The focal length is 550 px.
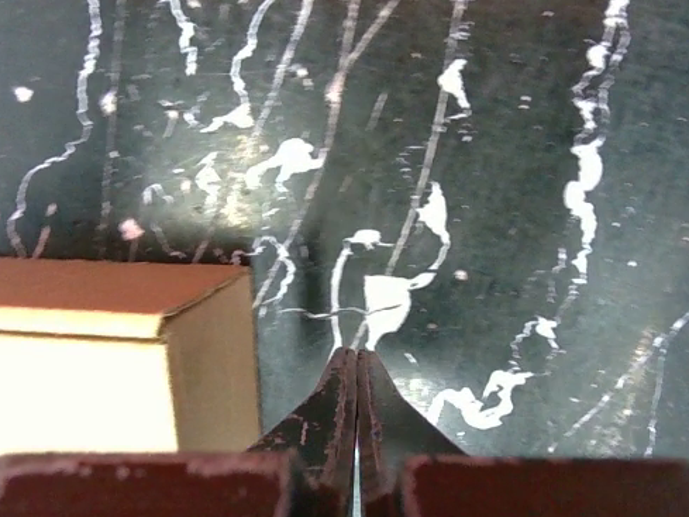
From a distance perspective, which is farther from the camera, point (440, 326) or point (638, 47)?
point (440, 326)

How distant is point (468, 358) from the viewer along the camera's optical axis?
159 millimetres

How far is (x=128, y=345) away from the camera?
12.0 centimetres

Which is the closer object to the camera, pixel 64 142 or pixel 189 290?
pixel 189 290

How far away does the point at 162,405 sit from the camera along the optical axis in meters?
0.122

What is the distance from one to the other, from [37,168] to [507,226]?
0.139 metres

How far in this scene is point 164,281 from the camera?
0.147 meters

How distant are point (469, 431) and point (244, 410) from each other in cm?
6.8

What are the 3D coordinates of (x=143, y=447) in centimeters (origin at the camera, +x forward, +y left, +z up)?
(12.5, 4.6, -4.3)

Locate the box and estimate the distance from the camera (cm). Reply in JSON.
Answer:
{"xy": [50, 358], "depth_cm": 12.4}

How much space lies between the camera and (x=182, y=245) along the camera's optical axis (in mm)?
167

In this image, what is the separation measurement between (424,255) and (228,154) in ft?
0.203

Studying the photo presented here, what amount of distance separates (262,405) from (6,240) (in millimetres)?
97

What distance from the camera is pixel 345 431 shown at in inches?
3.51

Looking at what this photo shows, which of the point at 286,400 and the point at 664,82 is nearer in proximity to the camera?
the point at 664,82

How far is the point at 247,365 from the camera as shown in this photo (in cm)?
16.4

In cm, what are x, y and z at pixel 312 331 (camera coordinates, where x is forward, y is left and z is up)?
(16.6, 1.0, -2.2)

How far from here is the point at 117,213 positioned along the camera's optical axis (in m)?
0.169
